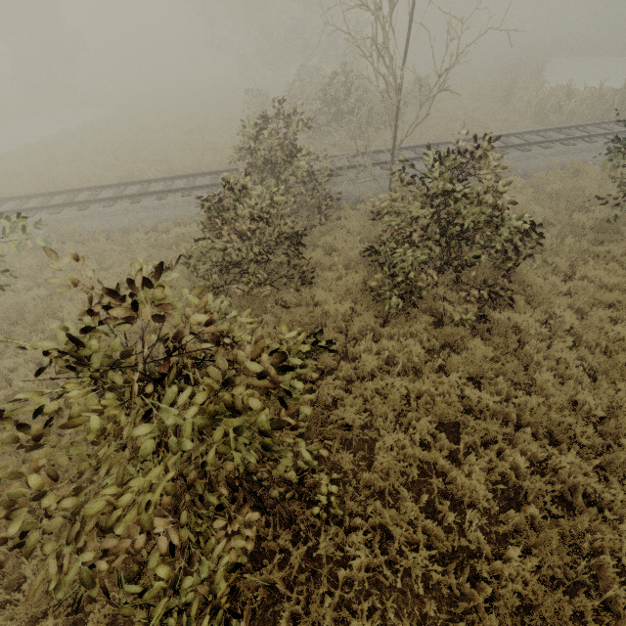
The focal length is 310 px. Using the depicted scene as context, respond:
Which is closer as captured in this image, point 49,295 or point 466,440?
point 466,440

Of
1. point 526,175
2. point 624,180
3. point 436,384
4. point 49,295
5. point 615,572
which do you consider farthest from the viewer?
point 526,175

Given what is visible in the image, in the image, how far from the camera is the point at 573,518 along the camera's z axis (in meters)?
4.27

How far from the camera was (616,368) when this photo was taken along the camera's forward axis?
558 centimetres

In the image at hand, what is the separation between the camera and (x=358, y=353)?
6.57 m

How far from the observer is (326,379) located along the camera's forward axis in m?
6.43

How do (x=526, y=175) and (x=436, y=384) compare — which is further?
(x=526, y=175)

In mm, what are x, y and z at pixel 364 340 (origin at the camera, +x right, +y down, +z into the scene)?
(1084, 589, 6609)

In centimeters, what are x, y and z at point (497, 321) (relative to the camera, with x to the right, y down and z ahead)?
(403, 18, 684)

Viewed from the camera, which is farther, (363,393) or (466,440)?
(363,393)

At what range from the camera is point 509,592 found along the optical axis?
148 inches

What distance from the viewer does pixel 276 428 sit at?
2.45m

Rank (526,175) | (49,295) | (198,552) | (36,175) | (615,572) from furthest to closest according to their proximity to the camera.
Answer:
(36,175) → (526,175) → (49,295) → (615,572) → (198,552)

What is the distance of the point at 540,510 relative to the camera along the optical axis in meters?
4.50

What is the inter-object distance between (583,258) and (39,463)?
11564mm

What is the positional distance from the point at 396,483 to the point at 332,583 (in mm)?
1529

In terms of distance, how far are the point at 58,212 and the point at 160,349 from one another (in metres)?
12.6

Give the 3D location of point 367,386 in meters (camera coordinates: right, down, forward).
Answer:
(1.04, 1.41, 5.98)

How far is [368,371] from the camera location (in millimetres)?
6230

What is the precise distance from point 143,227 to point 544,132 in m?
18.4

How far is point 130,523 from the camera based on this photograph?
2.63 metres

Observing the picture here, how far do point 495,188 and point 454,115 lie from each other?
57.2 feet
